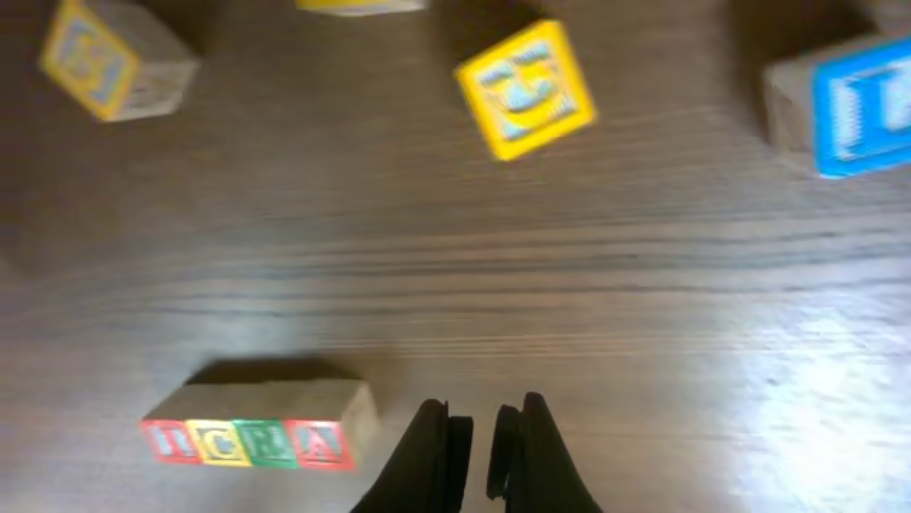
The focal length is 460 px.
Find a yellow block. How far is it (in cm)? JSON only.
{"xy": [520, 80], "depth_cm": 13.4}
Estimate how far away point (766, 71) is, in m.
0.14
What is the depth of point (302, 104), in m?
0.19
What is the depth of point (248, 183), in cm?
20.6
